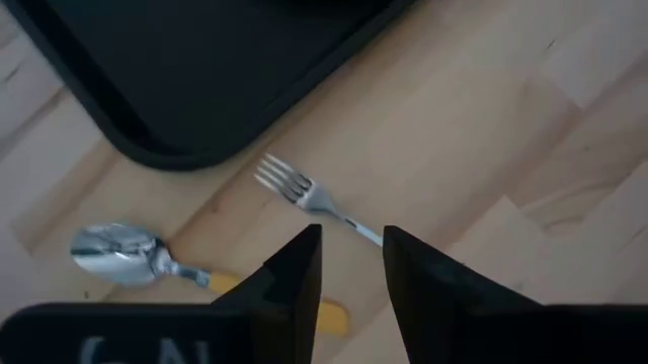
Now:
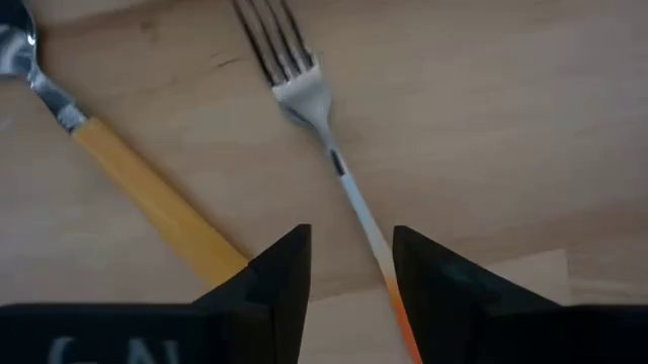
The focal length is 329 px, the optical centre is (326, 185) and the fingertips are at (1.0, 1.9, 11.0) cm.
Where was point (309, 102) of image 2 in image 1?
[319, 201]
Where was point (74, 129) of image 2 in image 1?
[207, 283]
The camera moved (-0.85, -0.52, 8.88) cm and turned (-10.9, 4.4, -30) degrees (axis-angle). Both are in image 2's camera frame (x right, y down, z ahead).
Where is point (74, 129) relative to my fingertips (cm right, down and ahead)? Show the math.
Same point in image 1: (207, 283)
Lens distortion: small
With the camera's turn undone = (207, 283) rotated by (10.9, -4.4, 30) degrees = (163, 143)
Shift in x = 163 - 74 = 89 px
Pixels from centre = 163 - 326 = -163 px
Depth = (focal length × move right - pixels from centre × move ahead) / shift = (329 × (-0.85) - (-163) × 8.88) / 89 = (-279.65 - (-1447.44)) / 89 = 1167.79 / 89 = 13.1 cm
Right of the camera ≈ -10.2 cm
Down from the camera ≈ -2.2 cm
Offset = (right, down, depth) - fingertips = (-10.2, -2.2, 13.1) - (1.0, 1.9, 11.0) = (-11.2, -4.1, 2.1) cm
Would closing now pinch that exact spot? no
